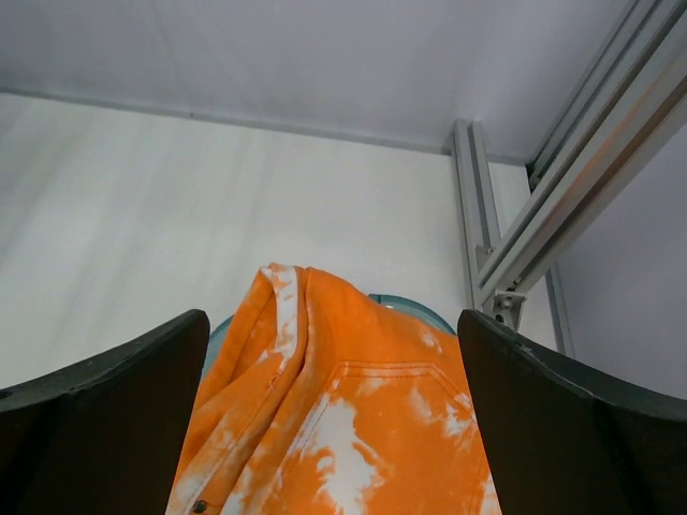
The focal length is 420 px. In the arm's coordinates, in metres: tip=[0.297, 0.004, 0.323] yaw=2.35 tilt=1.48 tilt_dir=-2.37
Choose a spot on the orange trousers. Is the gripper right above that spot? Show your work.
Orange trousers: pixel (333, 408)
Spot straight below the gripper: (317, 422)
Gap right in the picture: about 0.010 m
Gap up in the picture: about 0.009 m
Picture right, in the arm's axes = (cos(yaw), sin(yaw)) = (cos(2.35), sin(2.35)) = (-0.703, 0.711)
Picture up, in the arm's axes = (-sin(yaw), cos(yaw)) = (-0.711, -0.703)
Move = gap right * picture right + gap up * picture up = 0.010 * (-0.703, 0.711) + 0.009 * (-0.711, -0.703) = (-0.013, 0.001) m
New position = tip + move = (0.297, 0.004) + (-0.013, 0.001) = (0.284, 0.005) m
Length of the move = sqrt((-0.013)^2 + 0.001^2) = 0.013 m
Lined up (within 0.02 m)? 0.013 < 0.02, so yes
